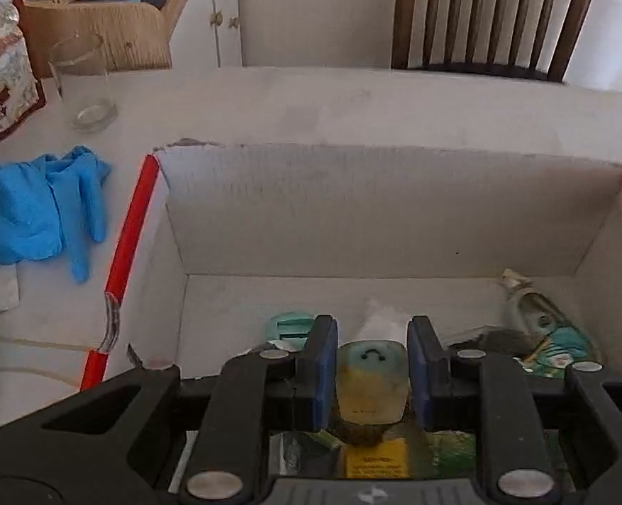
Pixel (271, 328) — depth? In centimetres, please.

roughly 31.8 cm

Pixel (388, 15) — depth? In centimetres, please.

roughly 112.1 cm

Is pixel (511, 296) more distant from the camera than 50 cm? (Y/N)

N

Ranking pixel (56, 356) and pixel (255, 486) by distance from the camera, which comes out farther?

pixel (56, 356)

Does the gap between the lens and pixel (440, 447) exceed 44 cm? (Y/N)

N

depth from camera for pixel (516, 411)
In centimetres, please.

roughly 8.0 cm

